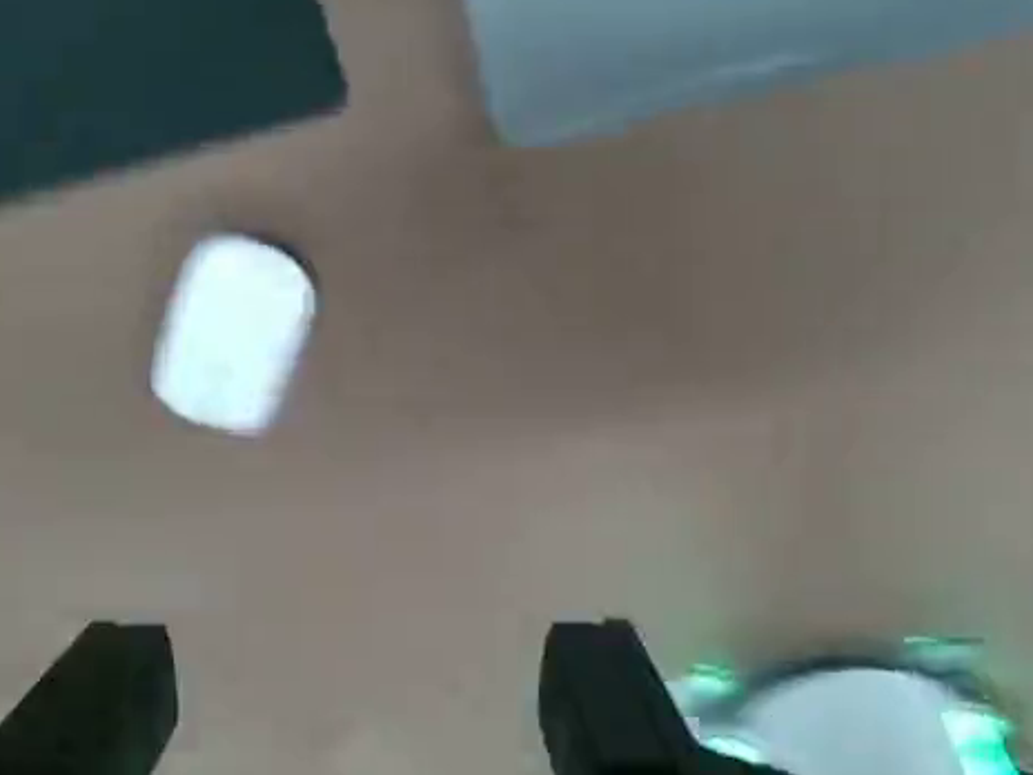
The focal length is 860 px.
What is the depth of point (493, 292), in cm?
41.4
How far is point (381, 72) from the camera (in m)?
0.35
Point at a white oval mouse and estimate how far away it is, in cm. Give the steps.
Position in the image: (239, 317)
Endpoints: (168, 310), (296, 356)
Span in the image = sqrt((296 - 168)^2 + (356 - 310)^2) = 136 px
Physical span: about 6.3 cm
Depth = focal length * physical span / span in the image = 860 * 6.3 / 136 = 39.8 cm
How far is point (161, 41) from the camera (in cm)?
34.8
